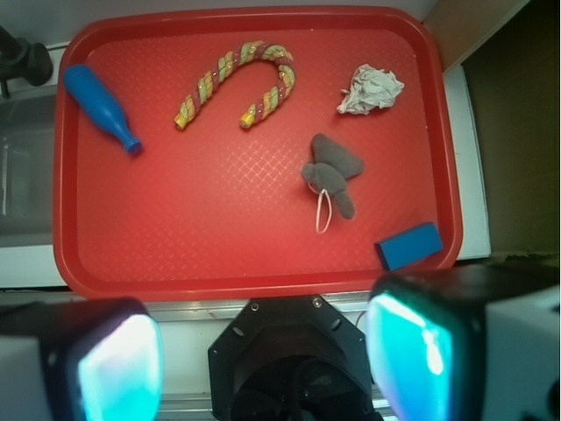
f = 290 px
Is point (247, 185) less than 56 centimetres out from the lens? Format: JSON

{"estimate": true}

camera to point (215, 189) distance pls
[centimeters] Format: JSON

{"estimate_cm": 28.3}

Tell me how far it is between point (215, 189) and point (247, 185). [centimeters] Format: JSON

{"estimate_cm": 3.2}

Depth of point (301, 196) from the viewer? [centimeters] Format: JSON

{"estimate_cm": 28.4}

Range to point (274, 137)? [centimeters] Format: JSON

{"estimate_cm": 28.8}

